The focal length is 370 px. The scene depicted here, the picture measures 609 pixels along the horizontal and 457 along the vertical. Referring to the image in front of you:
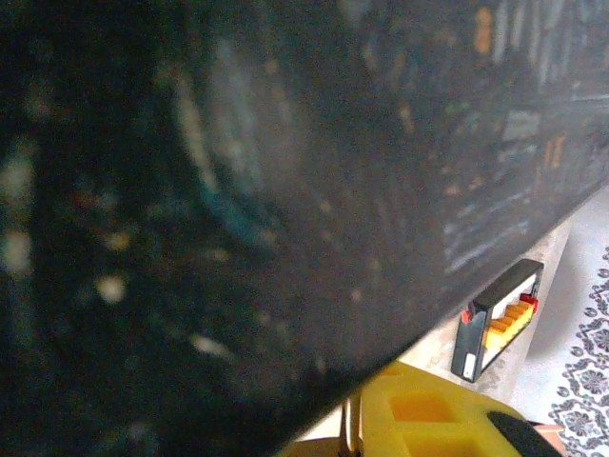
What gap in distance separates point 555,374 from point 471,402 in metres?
0.610

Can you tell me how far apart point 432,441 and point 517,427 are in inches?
0.54

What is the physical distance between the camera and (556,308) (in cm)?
56.2

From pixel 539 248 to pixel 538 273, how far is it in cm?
7.2

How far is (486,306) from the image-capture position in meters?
0.276

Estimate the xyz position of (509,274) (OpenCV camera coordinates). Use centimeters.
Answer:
(18.7, 4.1, 33.1)

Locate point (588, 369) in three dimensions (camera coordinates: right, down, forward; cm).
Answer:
(40.2, 19.7, 51.5)

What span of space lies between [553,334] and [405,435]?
0.628 m

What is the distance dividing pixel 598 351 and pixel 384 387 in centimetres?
61.7

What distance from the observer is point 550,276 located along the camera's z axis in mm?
491

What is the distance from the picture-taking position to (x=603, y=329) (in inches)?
20.47

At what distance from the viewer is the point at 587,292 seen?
54.4 centimetres

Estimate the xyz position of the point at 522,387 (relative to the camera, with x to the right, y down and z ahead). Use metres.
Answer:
(0.333, 0.237, 0.554)

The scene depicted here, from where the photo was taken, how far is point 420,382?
0.070m

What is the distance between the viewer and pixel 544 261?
17.65 inches

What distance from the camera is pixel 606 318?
1.713 ft

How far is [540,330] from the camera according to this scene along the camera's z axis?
0.565 metres
